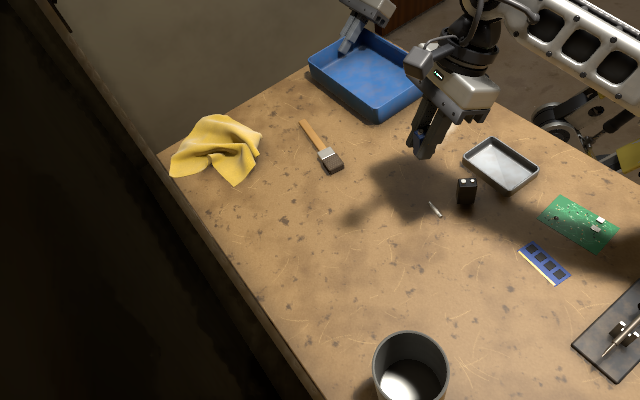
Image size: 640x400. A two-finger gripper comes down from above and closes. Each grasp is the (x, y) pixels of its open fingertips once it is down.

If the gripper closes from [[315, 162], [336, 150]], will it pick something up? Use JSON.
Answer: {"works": true}

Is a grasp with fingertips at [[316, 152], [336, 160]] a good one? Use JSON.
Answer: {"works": false, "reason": "too_narrow"}

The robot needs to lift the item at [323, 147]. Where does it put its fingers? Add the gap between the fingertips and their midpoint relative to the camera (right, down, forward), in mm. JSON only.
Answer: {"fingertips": [[304, 158], [337, 143]], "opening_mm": 68, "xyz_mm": [2, -89, 794]}

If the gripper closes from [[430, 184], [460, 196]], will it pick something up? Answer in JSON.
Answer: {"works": false, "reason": "finger_hits_object"}

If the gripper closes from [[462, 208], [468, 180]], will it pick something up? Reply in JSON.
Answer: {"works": true}

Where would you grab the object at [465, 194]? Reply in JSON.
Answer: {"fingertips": [[450, 188], [481, 200]]}

